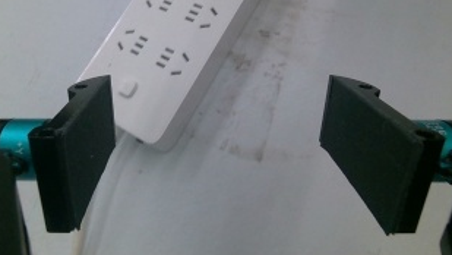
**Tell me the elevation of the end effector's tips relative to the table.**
12.2 cm

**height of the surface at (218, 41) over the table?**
2.9 cm

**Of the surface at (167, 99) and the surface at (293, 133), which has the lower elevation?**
the surface at (293, 133)

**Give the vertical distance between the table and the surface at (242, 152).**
0.0 cm

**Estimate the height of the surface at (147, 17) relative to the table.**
2.9 cm

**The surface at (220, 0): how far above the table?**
2.9 cm

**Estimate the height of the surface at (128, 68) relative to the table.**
3.0 cm

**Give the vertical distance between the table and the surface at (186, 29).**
2.9 cm

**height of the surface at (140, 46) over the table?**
2.9 cm

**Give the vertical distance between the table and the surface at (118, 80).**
3.0 cm

